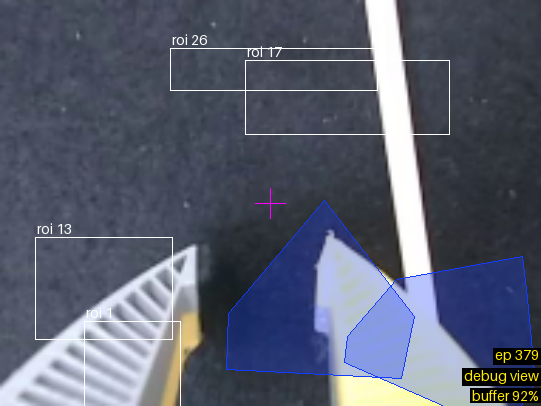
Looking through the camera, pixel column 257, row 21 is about twelve centimetres away.
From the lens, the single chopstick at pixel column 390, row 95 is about twelve centimetres away.
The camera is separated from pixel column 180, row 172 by twelve centimetres.
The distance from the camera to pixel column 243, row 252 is twelve centimetres.
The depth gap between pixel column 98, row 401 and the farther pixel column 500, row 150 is four centimetres.
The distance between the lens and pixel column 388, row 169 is twelve centimetres.
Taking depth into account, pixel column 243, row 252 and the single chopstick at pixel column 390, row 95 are four centimetres apart.
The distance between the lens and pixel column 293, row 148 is twelve centimetres.
